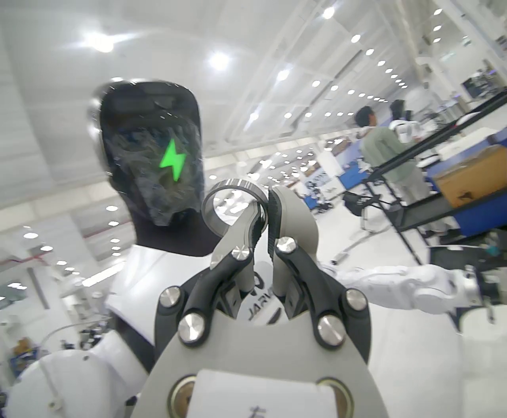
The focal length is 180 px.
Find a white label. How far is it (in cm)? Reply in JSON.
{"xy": [224, 395], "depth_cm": 4.3}
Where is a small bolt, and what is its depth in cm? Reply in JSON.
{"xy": [169, 296], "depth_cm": 6.7}
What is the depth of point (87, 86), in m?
2.236
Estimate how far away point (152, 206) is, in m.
0.298
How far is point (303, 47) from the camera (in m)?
3.486
